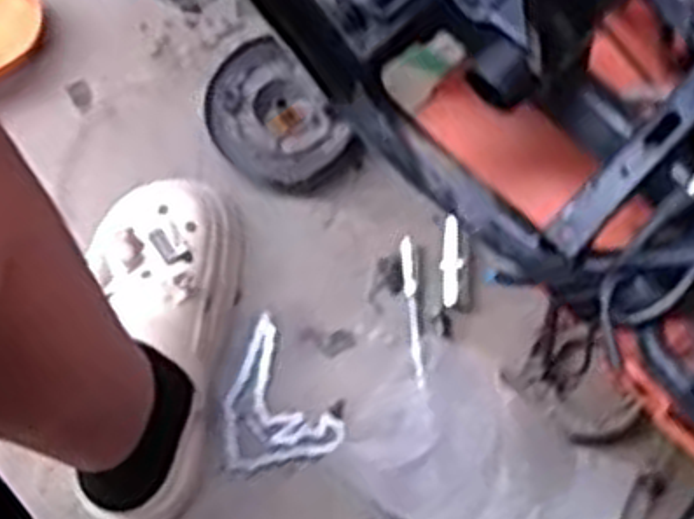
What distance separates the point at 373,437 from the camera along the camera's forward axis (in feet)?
3.285

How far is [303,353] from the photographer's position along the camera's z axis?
104.3cm

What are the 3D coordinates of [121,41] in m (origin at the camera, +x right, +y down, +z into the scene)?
(-0.203, -0.198, 1.152)

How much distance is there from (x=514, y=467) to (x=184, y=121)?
425 mm

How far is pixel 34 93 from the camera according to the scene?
116.2 centimetres

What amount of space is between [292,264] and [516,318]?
19.9 cm

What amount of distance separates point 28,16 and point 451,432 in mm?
534

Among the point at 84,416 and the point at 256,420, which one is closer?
the point at 84,416

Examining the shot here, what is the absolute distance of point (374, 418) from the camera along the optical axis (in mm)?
1007

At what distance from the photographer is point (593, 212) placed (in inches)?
28.00

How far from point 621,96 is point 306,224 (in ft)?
1.158

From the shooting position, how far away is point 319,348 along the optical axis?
41.07 inches

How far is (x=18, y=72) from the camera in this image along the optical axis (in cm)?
116.6

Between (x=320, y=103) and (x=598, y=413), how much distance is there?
35.8 cm

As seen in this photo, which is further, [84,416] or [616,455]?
[616,455]

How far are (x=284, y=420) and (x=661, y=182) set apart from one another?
418 millimetres

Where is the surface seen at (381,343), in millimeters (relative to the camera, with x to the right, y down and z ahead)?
(30, 72, 1033)

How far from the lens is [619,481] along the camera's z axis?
38.06 inches

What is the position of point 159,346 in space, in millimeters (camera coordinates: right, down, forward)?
(-146, 70, 973)

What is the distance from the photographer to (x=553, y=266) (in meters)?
0.734
